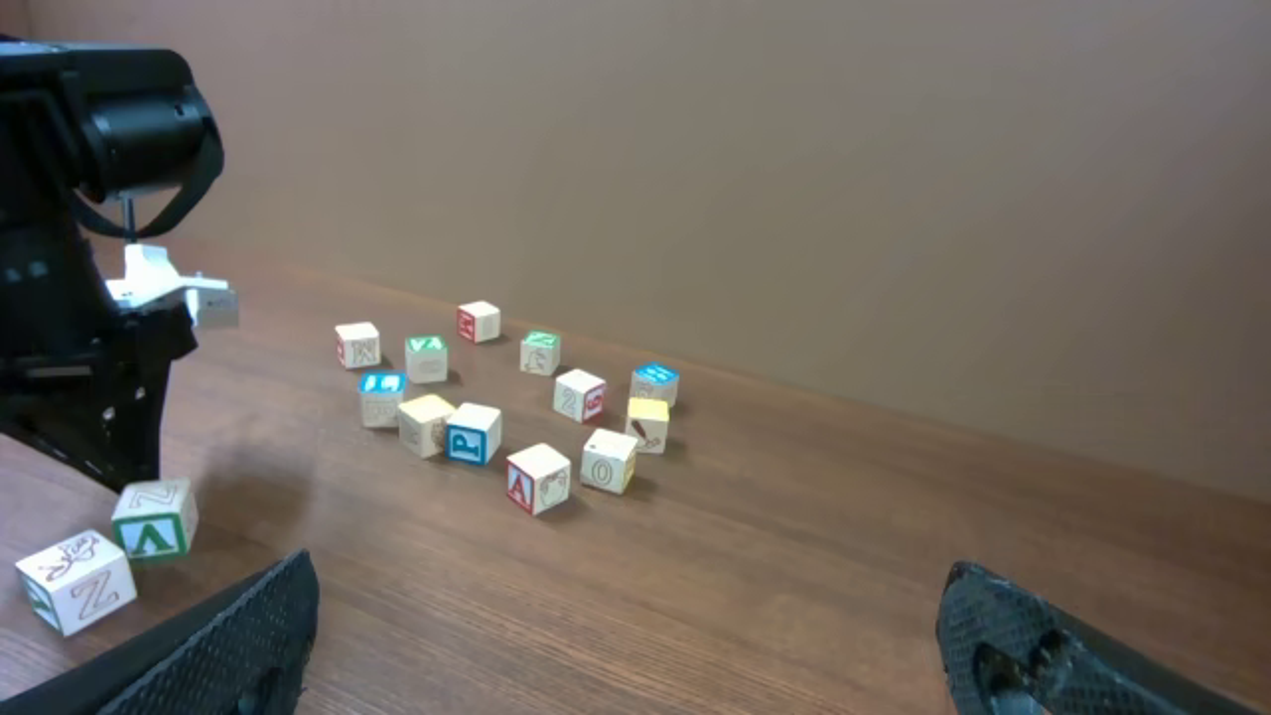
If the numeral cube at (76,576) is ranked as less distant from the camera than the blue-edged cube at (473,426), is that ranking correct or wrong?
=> Correct.
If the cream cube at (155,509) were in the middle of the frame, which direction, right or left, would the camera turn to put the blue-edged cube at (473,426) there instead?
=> Right.
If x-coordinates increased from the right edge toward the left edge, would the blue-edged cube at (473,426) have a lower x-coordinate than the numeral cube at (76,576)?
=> Yes.
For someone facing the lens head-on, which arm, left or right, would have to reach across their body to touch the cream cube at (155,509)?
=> Left.
